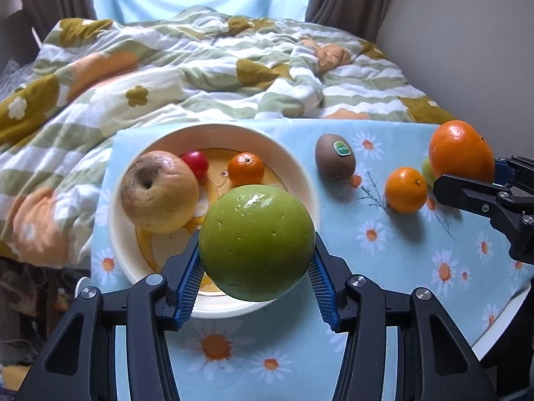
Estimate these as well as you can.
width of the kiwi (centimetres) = 4.8
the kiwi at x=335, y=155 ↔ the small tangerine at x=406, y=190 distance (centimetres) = 9.6
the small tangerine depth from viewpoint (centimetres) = 22.6
